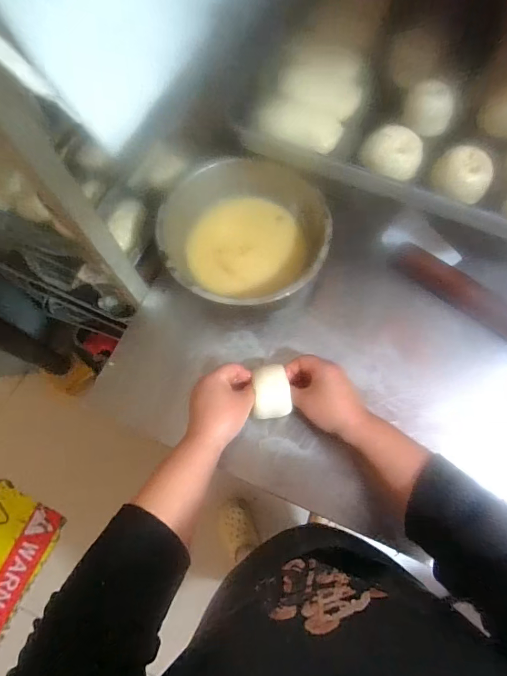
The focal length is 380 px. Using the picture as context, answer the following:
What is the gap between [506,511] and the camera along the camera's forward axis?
12.46 inches

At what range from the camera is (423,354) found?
1.673 feet

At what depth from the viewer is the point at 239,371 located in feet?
1.517

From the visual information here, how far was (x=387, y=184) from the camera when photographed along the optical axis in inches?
18.33

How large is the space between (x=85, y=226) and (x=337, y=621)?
40.4 cm

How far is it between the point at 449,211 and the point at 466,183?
0.111 ft

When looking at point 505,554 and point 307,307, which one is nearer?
point 505,554

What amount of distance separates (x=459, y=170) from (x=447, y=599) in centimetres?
44.7

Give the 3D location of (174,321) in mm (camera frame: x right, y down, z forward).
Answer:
(-121, -28, 615)

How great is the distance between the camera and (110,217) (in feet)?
2.026

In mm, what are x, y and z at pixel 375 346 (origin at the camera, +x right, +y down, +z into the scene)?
(169, 10, 515)

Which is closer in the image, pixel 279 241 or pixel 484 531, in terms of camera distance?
pixel 484 531

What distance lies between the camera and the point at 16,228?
2.081 ft

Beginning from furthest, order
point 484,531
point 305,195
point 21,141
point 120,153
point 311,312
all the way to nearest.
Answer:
point 120,153, point 311,312, point 305,195, point 484,531, point 21,141

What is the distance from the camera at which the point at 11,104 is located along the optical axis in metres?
0.274

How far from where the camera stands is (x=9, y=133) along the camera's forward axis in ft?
0.930

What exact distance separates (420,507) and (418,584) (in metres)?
0.067

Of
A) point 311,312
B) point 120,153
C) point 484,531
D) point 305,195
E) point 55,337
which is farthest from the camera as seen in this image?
point 55,337

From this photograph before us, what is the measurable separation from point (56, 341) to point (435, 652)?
4.273 ft

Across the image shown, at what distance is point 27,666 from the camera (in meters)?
0.281

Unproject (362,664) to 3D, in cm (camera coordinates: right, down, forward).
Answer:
(9.2, 27.0, 31.0)

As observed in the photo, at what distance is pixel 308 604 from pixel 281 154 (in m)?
0.500

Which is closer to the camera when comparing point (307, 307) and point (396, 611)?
point (396, 611)
